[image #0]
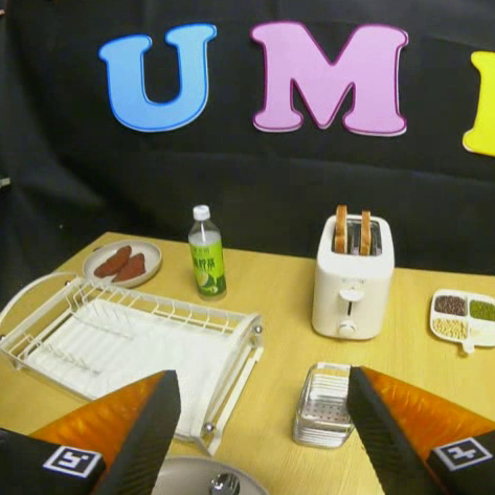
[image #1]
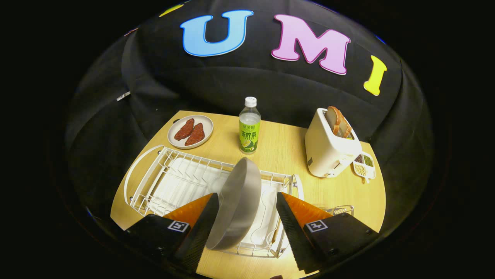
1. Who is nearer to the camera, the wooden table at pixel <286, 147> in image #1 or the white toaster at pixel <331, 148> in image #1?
The white toaster
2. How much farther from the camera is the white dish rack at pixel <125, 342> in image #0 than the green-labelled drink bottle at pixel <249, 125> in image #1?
21.1 cm
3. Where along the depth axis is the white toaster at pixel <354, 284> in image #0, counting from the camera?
48.4 cm
